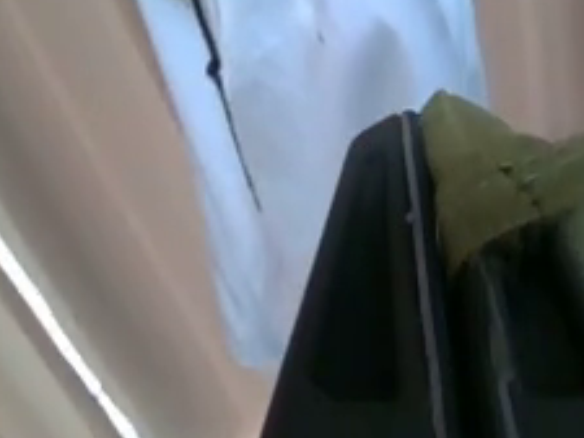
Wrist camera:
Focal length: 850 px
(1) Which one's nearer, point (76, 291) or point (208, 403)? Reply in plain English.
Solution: Point (76, 291), it seems.
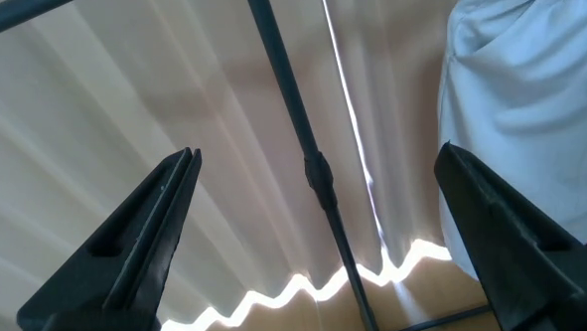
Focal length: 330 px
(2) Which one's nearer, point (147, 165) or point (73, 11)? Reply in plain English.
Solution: Point (73, 11), it seems.
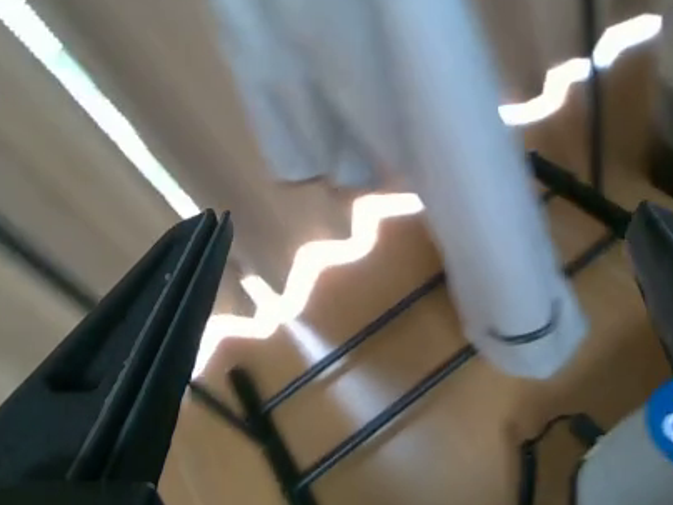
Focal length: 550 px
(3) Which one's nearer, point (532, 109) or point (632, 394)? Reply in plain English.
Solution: Point (632, 394), it seems.
